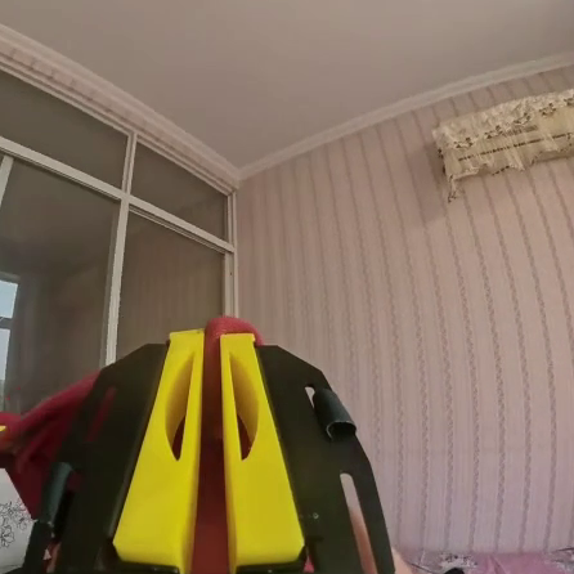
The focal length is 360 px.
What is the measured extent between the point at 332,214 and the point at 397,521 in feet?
5.790

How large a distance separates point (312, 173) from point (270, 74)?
0.703 metres

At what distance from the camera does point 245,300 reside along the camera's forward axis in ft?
7.991

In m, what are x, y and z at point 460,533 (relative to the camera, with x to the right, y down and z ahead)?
(0.905, 1.128, 1.421)

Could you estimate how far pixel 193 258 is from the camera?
7.549 ft

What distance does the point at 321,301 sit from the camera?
7.043 feet

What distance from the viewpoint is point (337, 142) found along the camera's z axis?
237.5 centimetres

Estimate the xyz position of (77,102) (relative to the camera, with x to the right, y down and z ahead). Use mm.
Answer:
(-1148, -1123, 1740)

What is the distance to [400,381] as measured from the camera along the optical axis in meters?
1.798

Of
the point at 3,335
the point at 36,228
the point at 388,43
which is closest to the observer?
the point at 3,335

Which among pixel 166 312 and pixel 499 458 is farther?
pixel 166 312

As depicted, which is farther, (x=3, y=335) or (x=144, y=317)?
(x=144, y=317)

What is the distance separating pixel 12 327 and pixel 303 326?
156.9 centimetres

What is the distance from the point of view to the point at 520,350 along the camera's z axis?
1.538 meters

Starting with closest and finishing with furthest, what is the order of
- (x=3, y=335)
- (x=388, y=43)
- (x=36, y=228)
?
(x=3, y=335)
(x=36, y=228)
(x=388, y=43)

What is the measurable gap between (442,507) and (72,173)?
253.0cm

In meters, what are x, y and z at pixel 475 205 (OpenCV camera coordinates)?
(0.999, -0.437, 1.800)

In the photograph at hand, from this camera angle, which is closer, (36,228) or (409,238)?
(36,228)

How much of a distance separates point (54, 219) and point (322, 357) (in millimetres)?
1621

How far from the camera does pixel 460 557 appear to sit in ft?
4.243

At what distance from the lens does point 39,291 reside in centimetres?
140.6

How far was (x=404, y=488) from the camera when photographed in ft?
5.335

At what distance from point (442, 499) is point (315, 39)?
7.935ft
